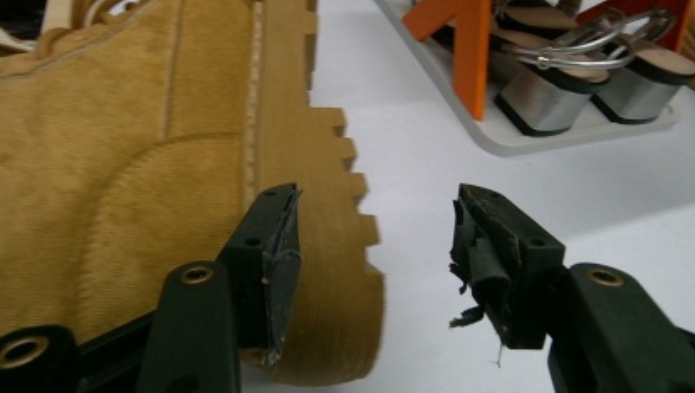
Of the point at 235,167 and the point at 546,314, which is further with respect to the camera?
the point at 235,167

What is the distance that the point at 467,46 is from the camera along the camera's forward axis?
0.918 feet

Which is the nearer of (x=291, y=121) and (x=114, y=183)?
(x=114, y=183)

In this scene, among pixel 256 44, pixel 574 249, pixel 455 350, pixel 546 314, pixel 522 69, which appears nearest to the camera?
pixel 546 314

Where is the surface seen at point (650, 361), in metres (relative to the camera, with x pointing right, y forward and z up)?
(0.041, 0.050, -0.023)

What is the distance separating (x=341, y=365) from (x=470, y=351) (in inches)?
4.05

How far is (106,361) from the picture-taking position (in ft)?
0.199

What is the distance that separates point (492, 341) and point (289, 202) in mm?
161

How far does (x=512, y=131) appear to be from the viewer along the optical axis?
0.964 ft

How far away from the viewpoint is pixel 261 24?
0.550 ft

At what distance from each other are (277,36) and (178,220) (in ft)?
0.318

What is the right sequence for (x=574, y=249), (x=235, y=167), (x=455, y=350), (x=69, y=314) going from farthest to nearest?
(x=574, y=249) → (x=455, y=350) → (x=235, y=167) → (x=69, y=314)

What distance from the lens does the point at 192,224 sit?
0.118m

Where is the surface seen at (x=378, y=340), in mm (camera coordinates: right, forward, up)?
(10, 118, -47)

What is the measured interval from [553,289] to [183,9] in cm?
17.0

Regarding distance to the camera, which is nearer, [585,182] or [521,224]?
[521,224]

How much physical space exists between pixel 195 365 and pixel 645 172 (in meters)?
0.383

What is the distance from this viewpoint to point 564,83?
258 millimetres

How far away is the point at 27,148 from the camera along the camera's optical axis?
0.112 metres

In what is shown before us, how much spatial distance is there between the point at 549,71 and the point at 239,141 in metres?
0.233

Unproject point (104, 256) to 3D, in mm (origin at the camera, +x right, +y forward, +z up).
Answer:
(-74, 110, -18)

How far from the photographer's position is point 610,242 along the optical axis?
0.839ft

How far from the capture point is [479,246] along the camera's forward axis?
8.6 cm
